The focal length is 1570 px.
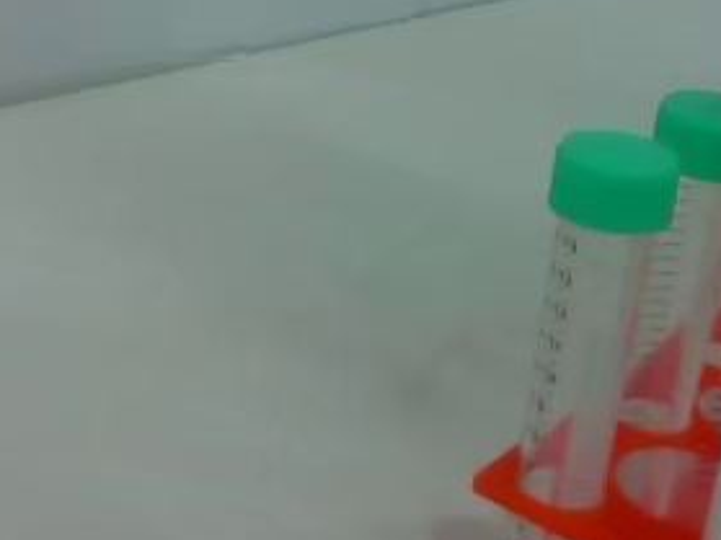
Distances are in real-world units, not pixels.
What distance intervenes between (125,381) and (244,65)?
24.7 centimetres

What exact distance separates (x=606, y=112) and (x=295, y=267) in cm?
21.3

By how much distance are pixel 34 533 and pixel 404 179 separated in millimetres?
236

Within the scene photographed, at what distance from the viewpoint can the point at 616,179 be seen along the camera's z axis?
0.251 m

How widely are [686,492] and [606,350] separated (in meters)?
0.054

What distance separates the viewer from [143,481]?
36.7cm

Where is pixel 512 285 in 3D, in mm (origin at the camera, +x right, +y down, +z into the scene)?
(47, 5, 484)

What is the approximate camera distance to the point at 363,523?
364 mm

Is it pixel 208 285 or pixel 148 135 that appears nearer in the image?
pixel 208 285

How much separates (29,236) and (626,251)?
255 millimetres

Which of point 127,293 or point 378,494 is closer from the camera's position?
point 378,494

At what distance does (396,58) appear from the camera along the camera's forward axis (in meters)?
0.662

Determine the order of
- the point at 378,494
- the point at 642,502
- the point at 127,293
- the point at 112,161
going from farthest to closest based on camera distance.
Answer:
the point at 112,161 > the point at 127,293 > the point at 378,494 > the point at 642,502

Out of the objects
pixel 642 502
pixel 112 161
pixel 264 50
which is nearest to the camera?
pixel 642 502

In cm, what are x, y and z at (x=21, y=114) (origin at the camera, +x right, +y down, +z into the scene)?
(-11.8, -5.4, 55.1)

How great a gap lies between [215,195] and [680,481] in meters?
0.244

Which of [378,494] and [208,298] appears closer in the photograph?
[378,494]

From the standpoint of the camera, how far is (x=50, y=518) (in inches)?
13.82

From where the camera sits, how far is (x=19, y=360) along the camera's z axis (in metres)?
0.407

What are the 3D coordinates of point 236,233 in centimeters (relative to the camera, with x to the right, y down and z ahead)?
(-3.9, -1.1, 49.1)

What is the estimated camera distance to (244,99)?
594 mm

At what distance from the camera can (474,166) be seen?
0.566 meters

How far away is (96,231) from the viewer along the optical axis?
0.479 m
